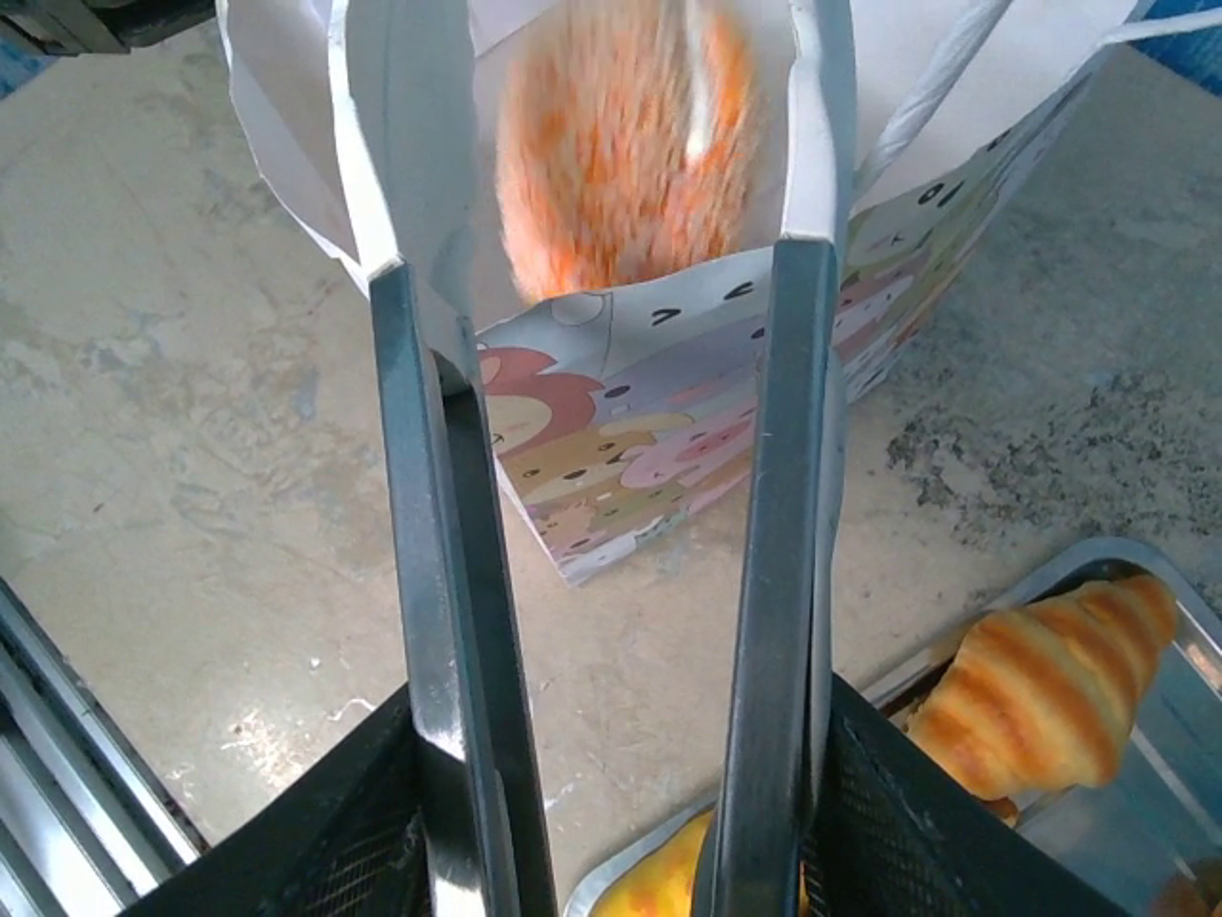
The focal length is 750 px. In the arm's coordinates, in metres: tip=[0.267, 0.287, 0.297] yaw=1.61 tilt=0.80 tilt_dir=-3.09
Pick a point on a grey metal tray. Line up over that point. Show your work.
Grey metal tray: pixel (1131, 835)
Spot straight below the gripper: (634, 704)
Offset right in the image: about 0.230 m
Offset up in the image: about -0.059 m
Image right, in the arm's axes = (cos(yaw), sin(yaw)) = (cos(1.61), sin(1.61)) = (-0.039, 0.999)
Image up, in the arm's axes = (-sin(yaw), cos(yaw)) = (-0.999, -0.039)
Move = offset right * image right + offset up * image up = 0.230 * (-0.039, 0.999) + (-0.059) * (-0.999, -0.039) = (0.050, 0.232) m
Goal = tip + move = (0.267, 0.287) + (0.050, 0.232) = (0.317, 0.519) m
Length of the move = sqrt(0.050^2 + 0.232^2) = 0.237 m
Lined up to begin with (within 0.02 m)? 0.237 >= 0.02, so no
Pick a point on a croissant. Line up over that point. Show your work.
Croissant: pixel (1045, 682)
Spot straight below the gripper: (634, 704)
Offset right in the image: about 0.176 m
Offset up in the image: about 0.007 m
Image right, in the arm's axes = (cos(yaw), sin(yaw)) = (cos(1.61), sin(1.61)) = (-0.039, 0.999)
Image up, in the arm's axes = (-sin(yaw), cos(yaw)) = (-0.999, -0.039)
Move = offset right * image right + offset up * image up = 0.176 * (-0.039, 0.999) + 0.007 * (-0.999, -0.039) = (-0.014, 0.176) m
Goal = tip + move = (0.267, 0.287) + (-0.014, 0.176) = (0.253, 0.463) m
Length of the move = sqrt((-0.014)^2 + 0.176^2) = 0.177 m
Lined up to begin with (within 0.02 m)? 0.177 >= 0.02, so no
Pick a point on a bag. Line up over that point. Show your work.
Bag: pixel (621, 390)
Spot straight below the gripper: (634, 704)
Offset right in the image: about 0.000 m
Offset up in the image: about 0.073 m
Image right, in the arm's axes = (cos(yaw), sin(yaw)) = (cos(1.61), sin(1.61)) = (-0.039, 0.999)
Image up, in the arm's axes = (-sin(yaw), cos(yaw)) = (-0.999, -0.039)
Move = offset right * image right + offset up * image up = 0.000 * (-0.039, 0.999) + 0.073 * (-0.999, -0.039) = (-0.073, -0.003) m
Goal = tip + move = (0.267, 0.287) + (-0.073, -0.003) = (0.194, 0.284) m
Length of the move = sqrt((-0.073)^2 + (-0.003)^2) = 0.073 m
Lined up to begin with (within 0.02 m)? 0.073 >= 0.02, so no
